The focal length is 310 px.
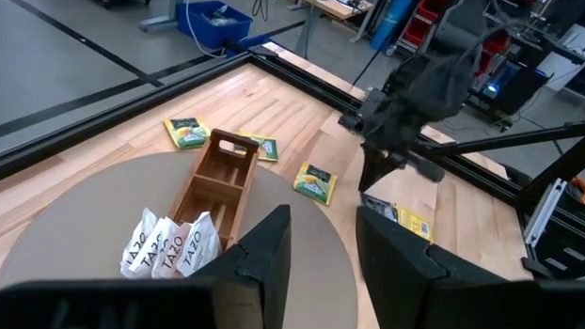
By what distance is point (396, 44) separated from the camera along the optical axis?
3965 millimetres

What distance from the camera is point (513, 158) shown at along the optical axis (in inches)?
119.30

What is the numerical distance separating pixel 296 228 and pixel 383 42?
4018mm

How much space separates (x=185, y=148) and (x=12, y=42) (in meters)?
2.142

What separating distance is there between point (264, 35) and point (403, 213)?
9.976 ft

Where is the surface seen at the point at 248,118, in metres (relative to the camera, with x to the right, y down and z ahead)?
(-0.085, -0.089, 0.595)

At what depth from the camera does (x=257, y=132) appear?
569 mm

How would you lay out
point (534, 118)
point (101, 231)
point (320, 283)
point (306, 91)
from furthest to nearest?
point (534, 118) → point (306, 91) → point (320, 283) → point (101, 231)

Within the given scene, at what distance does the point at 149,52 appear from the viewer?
2.272 metres

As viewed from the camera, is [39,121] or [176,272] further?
[39,121]

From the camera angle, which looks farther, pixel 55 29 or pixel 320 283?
pixel 55 29

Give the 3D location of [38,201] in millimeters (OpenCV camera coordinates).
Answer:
(-288, 42, 344)

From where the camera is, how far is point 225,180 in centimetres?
44.5

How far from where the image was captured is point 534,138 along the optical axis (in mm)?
596

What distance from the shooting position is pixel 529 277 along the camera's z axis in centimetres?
52.2

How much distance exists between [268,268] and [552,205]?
763 mm

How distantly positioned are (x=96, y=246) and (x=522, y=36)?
4181mm

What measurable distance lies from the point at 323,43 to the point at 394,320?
12.668ft

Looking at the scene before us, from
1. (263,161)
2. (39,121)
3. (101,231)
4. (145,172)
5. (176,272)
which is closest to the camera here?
(176,272)

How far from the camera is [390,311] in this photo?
0.075 meters

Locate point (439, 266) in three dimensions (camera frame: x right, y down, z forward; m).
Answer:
(0.030, 0.021, 0.062)

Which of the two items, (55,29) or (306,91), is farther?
(55,29)

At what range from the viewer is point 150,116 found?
0.508 meters
